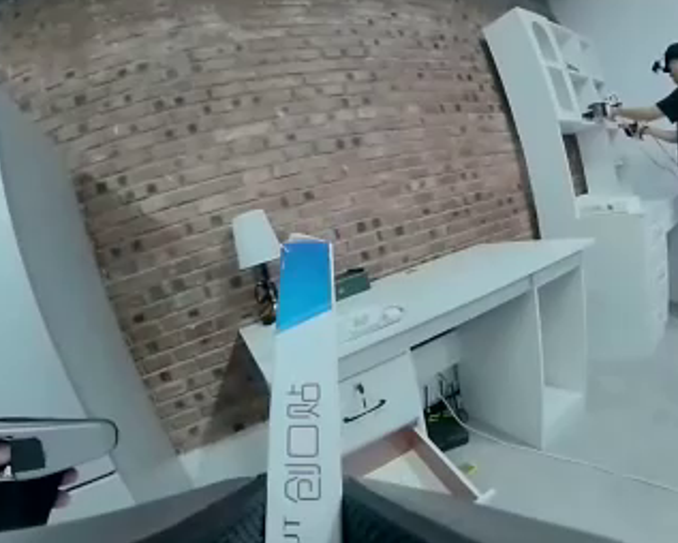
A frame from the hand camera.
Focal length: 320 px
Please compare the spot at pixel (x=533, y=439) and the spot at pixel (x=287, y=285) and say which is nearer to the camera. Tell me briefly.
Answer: The spot at pixel (x=287, y=285) sits closer.
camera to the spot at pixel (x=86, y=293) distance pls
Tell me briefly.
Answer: Roughly 73.8 cm.
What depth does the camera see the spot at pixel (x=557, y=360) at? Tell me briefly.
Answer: The camera is 138.1 cm from the spot at pixel (x=557, y=360).
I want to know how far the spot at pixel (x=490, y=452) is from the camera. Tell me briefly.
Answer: Roughly 122.2 cm.
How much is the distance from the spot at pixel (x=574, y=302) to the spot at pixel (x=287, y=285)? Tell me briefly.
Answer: Approximately 153.1 cm.
